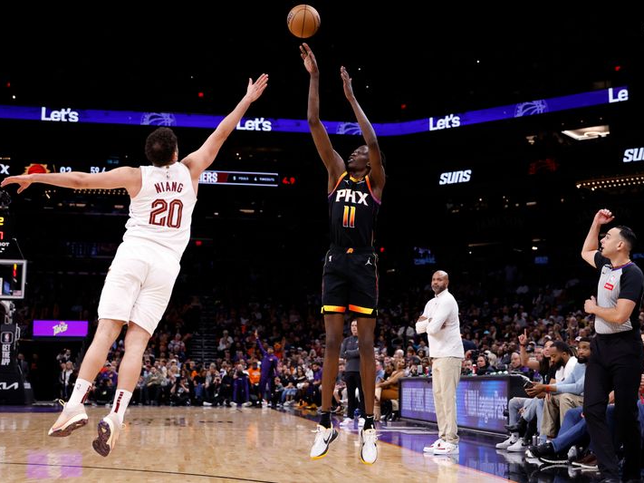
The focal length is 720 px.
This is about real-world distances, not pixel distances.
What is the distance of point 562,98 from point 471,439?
65.4 feet

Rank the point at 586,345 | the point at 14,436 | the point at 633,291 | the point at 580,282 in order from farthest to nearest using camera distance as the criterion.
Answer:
the point at 580,282 > the point at 14,436 > the point at 586,345 > the point at 633,291

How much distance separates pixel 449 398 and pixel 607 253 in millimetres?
3286

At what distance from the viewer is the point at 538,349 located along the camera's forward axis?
35.4 feet

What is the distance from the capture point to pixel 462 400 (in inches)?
467

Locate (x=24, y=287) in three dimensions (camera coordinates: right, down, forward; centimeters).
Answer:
(-785, 122, 1893)

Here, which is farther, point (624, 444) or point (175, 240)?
point (624, 444)

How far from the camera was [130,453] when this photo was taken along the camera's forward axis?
25.6 feet

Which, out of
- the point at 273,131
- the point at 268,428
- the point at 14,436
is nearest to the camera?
the point at 14,436

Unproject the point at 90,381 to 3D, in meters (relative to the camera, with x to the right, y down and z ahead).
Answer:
(-1.51, 0.91, 4.67)

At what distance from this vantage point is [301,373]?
22.2 meters

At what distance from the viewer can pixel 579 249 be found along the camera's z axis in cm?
2766

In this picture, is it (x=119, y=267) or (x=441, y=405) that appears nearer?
(x=119, y=267)

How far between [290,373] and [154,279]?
1815 cm

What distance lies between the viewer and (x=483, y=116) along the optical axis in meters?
29.0

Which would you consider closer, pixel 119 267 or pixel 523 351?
pixel 119 267

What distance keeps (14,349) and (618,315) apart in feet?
55.7

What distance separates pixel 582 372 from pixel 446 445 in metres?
1.76

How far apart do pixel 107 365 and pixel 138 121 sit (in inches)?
471

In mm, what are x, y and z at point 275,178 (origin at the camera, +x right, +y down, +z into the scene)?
(-2037, -2797, 31599)

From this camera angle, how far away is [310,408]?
67.2 ft

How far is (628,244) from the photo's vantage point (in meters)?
6.13

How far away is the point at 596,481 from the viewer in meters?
6.31
